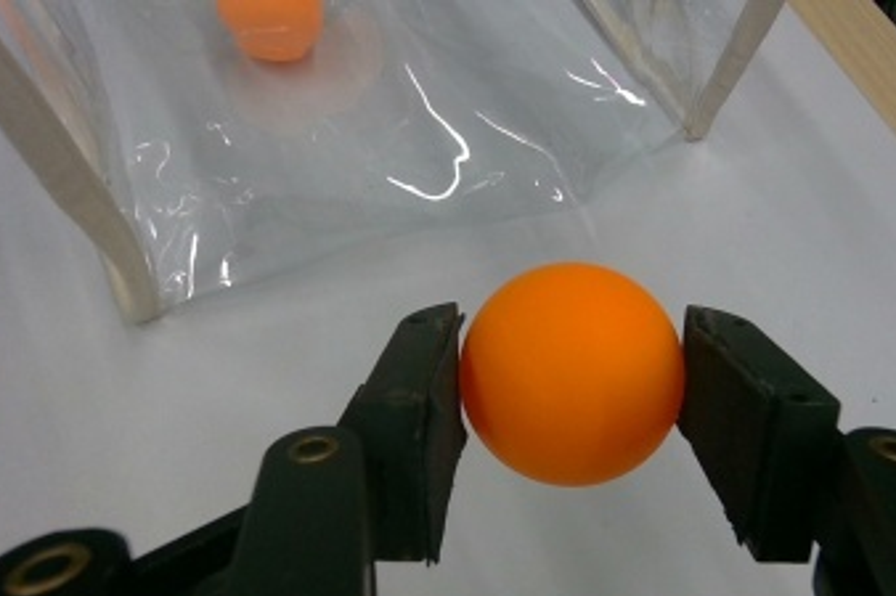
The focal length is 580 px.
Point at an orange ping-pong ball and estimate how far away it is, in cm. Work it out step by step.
Pixel: (284, 38)
Edge pixels: (231, 30), (322, 30)
Apparent span = 322 - 231 = 91 px
True span ≈ 3.4 cm
Depth = focal length × true span / apparent span = 580 × 3.4 / 91 = 21.7 cm
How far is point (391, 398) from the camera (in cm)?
6.3
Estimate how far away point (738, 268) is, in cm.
24.0
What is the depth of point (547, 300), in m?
0.083
